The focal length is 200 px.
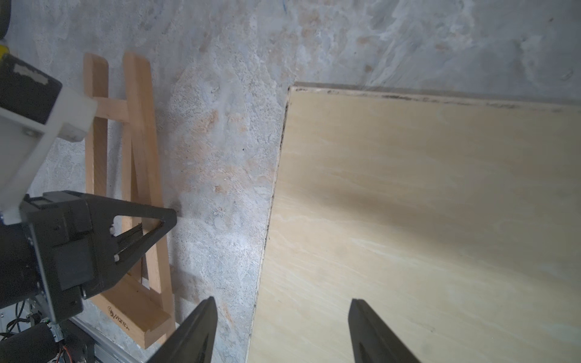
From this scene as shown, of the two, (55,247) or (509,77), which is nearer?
(509,77)

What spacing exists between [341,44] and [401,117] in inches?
2.55

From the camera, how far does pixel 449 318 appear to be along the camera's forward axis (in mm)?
136

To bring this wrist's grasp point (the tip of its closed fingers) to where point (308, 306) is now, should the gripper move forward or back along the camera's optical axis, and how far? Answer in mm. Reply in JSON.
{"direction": "forward", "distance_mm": 81}

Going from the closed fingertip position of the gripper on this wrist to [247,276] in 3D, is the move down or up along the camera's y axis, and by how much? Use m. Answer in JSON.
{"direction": "down", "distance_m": 0.027}

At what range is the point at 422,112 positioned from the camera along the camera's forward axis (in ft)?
0.427

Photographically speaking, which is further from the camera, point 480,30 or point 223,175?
point 223,175

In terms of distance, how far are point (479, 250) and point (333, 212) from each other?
0.298 ft

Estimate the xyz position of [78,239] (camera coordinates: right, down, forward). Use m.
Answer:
(-0.151, 0.033, 0.150)

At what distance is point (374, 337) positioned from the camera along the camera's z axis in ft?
0.233

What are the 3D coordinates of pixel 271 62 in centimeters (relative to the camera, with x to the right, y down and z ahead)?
(-0.9, -9.8, 16.7)

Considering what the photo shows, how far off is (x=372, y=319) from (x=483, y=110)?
0.129 m

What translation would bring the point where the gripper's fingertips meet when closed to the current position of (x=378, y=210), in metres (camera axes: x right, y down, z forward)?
(0.069, -0.037, 0.051)

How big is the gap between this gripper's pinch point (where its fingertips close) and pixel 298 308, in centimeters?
9.7

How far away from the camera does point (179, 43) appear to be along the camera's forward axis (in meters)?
0.202

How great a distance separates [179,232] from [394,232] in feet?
0.707

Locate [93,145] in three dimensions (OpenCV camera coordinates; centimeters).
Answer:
(-20.9, -4.7, 22.5)

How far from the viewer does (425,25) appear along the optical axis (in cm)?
12.6

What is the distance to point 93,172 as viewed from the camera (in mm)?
229

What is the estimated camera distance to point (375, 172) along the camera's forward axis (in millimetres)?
145

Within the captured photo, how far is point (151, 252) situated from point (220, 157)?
0.120m

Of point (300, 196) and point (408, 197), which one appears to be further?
point (300, 196)

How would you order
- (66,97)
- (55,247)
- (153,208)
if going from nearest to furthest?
(55,247), (66,97), (153,208)

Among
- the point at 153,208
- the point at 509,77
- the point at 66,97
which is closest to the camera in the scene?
the point at 509,77

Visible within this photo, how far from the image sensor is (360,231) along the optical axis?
6.00 inches

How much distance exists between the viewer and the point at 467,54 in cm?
12.0

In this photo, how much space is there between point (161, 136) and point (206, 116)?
6.7cm
